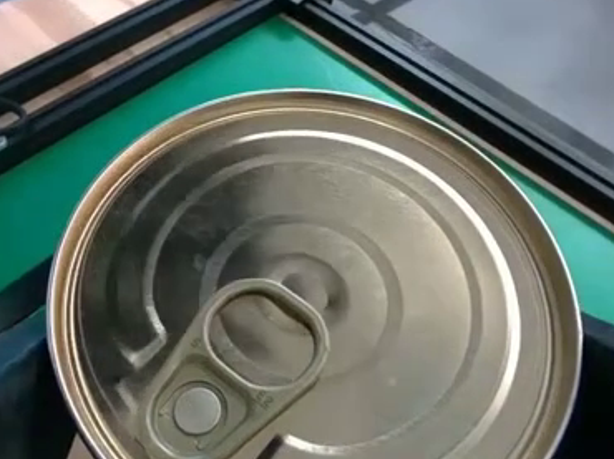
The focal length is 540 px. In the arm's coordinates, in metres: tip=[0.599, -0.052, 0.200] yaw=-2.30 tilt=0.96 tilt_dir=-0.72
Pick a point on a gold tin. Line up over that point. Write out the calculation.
Gold tin: pixel (309, 309)
Spot straight below the gripper: (316, 325)
Offset right in the image ≈ -0.003 m
Offset up in the image ≈ -0.007 m (measured in the arm's xy plane; from this camera angle, the point appears above the landing spot)
Image right, in the arm's axes = (cos(yaw), sin(yaw)) = (cos(-2.30), sin(-2.30)) = (-0.666, -0.746)
Image up, in the arm's axes = (-sin(yaw), cos(yaw)) = (0.746, -0.666)
Move = offset right × image right + offset up × image up = -0.003 × (-0.666, -0.746) + (-0.007) × (0.746, -0.666) = (-0.003, 0.007) m
New position = tip + move = (0.599, -0.052) + (-0.003, 0.007) = (0.596, -0.045) m
Length of the move = √((-0.003)² + 0.007²) = 0.008 m
Lined up before moving (within 0.02 m)? 0.008 < 0.02, so yes
